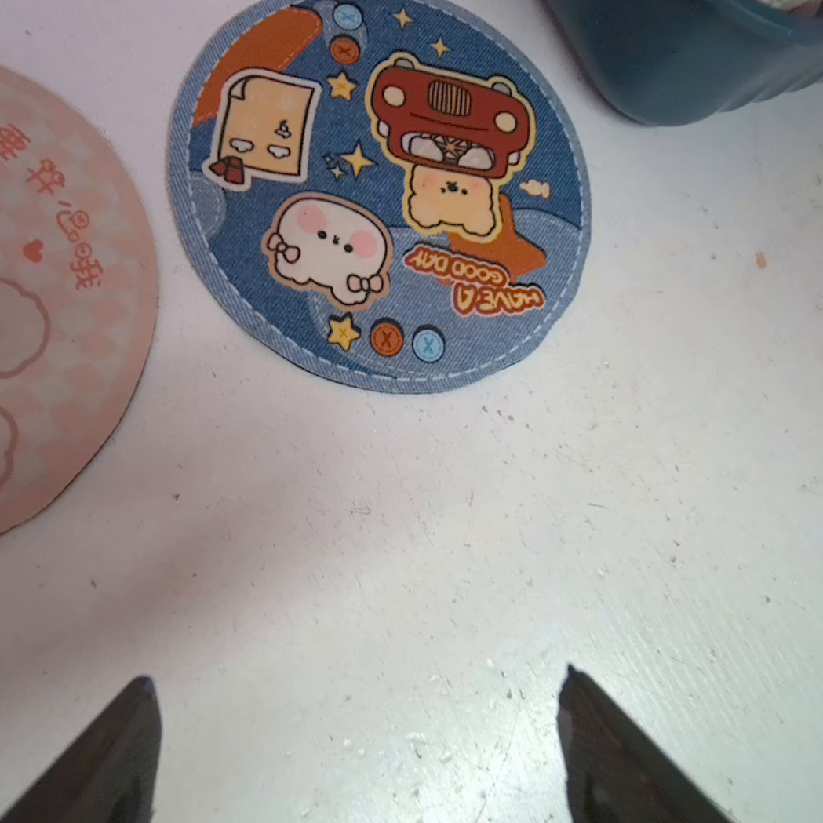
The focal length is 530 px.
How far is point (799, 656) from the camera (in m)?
0.214
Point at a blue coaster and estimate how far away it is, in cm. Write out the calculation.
Location: (380, 170)
Opposite edges: (198, 59), (559, 313)
Apparent size = √((559 − 198)² + (313 − 59)²) = 441 px
Physical size ≈ 18.2 cm
Distance from the camera = focal length × physical size ÷ apparent size = 530 × 18.2 ÷ 441 = 21.9 cm
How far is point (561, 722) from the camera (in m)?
0.094
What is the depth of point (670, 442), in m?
0.224
